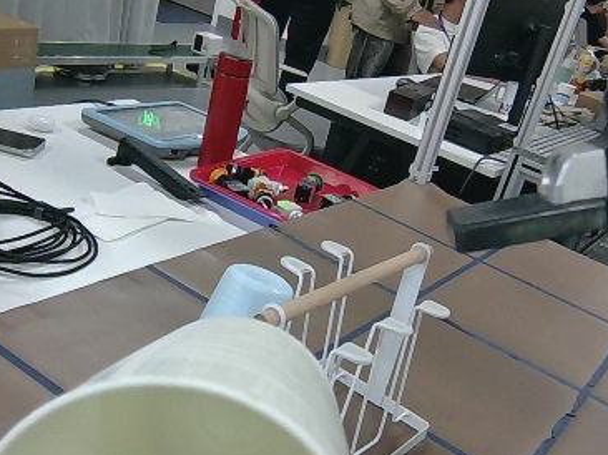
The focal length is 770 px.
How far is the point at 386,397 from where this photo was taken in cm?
75.5

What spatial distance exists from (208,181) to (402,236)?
1.180 ft

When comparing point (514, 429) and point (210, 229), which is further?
point (210, 229)

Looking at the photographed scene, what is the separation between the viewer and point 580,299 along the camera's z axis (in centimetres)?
115.1

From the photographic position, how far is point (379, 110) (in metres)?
2.273

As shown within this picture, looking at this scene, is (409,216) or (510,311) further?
(409,216)

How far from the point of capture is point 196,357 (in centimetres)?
16.3

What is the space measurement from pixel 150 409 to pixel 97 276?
0.839 meters

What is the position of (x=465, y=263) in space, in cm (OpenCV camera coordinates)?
(24.7, 5.5, 117.2)

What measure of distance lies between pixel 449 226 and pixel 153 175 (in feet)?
3.884

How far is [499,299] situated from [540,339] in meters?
0.099

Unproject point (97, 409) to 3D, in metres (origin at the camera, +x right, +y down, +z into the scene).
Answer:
(-0.053, 0.046, 0.195)

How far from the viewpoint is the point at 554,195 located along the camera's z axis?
19.3 centimetres

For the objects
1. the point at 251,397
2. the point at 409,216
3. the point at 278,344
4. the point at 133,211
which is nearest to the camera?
the point at 251,397

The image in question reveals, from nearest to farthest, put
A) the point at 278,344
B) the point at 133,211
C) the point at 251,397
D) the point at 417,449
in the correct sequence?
1. the point at 251,397
2. the point at 278,344
3. the point at 417,449
4. the point at 133,211

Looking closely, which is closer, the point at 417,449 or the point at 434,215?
the point at 417,449

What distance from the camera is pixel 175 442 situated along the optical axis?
0.699ft

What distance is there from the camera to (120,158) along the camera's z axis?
1.380m

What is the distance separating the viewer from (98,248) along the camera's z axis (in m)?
1.081

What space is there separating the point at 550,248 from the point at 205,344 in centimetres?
122.7

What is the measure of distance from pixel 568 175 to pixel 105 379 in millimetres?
119

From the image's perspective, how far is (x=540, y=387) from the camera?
88.5cm

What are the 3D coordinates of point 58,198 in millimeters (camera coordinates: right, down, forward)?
(-378, -45, 1194)
